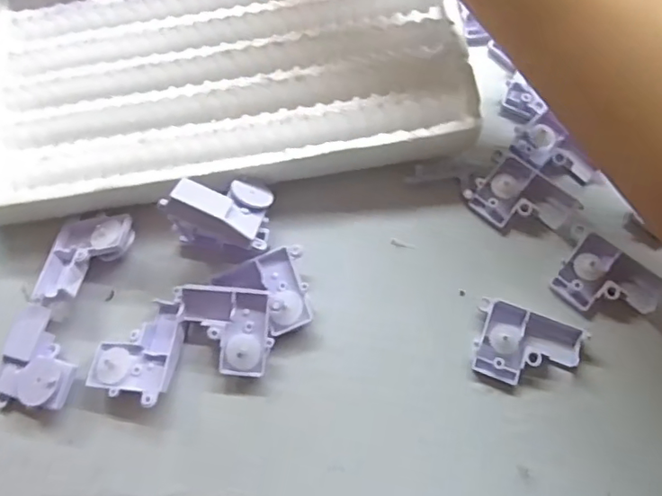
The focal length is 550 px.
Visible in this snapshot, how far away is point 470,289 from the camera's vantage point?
0.939 ft

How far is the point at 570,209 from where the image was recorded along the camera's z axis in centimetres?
28.3

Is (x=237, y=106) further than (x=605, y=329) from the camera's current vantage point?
Yes

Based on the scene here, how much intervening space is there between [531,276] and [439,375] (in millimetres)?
70

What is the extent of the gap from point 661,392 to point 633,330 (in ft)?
0.097

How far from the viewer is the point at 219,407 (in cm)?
29.0

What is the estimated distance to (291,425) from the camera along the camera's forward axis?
0.282 meters

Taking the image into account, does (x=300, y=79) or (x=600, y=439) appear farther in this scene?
(x=300, y=79)

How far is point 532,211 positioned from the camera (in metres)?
0.284

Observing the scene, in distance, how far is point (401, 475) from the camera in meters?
0.267

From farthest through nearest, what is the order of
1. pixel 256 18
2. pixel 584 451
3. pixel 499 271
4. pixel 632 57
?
pixel 256 18 → pixel 499 271 → pixel 584 451 → pixel 632 57

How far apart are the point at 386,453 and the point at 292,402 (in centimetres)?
5.1

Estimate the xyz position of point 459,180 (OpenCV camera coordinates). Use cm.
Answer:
(7.0, -3.7, 29.6)

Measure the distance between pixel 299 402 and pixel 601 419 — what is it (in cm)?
14.3

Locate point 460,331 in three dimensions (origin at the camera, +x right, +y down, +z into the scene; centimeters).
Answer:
(6.5, 4.1, 28.0)

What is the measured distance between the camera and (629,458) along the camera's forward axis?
0.257 m

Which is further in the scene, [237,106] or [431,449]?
[237,106]

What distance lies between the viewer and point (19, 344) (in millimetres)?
296

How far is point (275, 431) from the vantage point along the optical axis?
283mm

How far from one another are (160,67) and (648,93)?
10.25 inches

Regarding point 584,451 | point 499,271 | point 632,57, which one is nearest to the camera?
point 632,57

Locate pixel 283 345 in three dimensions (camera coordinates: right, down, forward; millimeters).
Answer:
(-24, 49, 293)

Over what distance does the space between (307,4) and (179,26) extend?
0.080 metres
